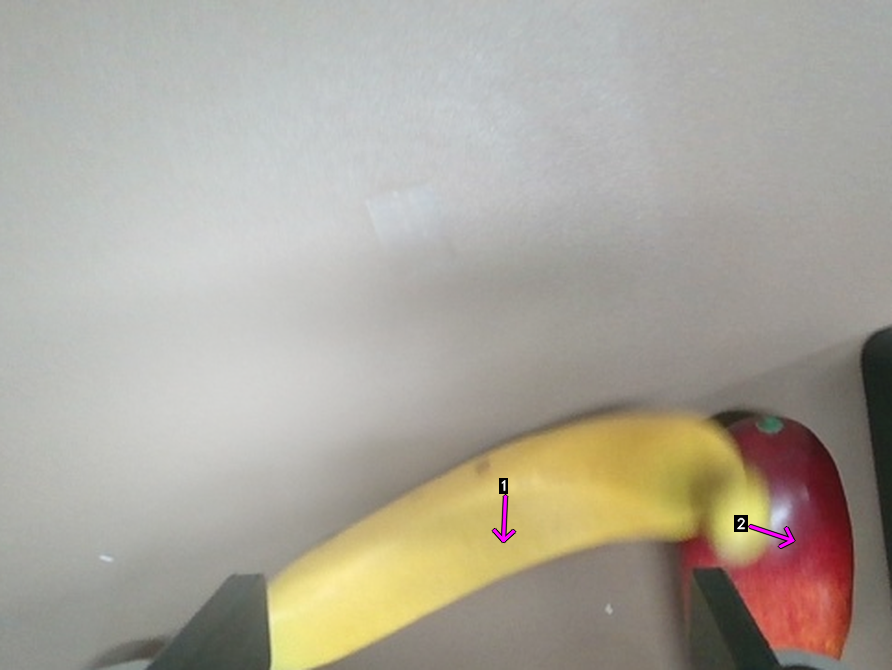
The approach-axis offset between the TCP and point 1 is 79 millimeters.
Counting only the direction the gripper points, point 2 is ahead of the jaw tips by 74 millimeters.
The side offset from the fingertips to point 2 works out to 99 millimeters to the right.
